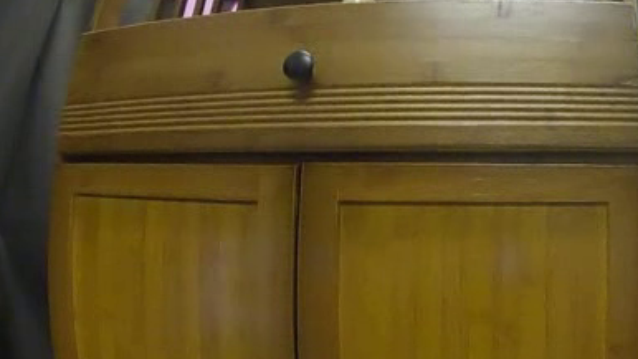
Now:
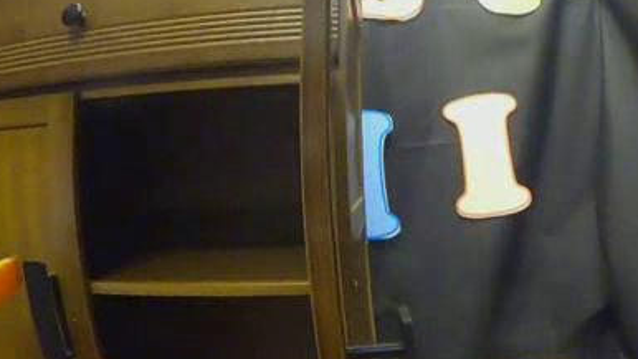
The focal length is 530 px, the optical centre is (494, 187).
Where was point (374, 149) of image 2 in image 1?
hidden
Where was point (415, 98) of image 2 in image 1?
hidden
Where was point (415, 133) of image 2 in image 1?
hidden
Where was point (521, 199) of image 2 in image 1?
out of view
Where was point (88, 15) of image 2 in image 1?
[317, 69]
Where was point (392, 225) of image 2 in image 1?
hidden
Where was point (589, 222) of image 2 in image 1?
out of view
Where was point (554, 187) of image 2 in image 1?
out of view
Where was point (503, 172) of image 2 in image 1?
out of view
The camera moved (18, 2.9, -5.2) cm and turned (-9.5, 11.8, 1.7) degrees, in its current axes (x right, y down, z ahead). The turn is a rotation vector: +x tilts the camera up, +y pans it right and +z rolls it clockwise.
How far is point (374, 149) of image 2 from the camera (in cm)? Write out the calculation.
Match in image 1: hidden, so can't triangulate
Depth ≈ 120.5 cm
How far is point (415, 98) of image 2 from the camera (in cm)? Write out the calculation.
Match in image 1: hidden, so can't triangulate
Depth ≈ 125.5 cm
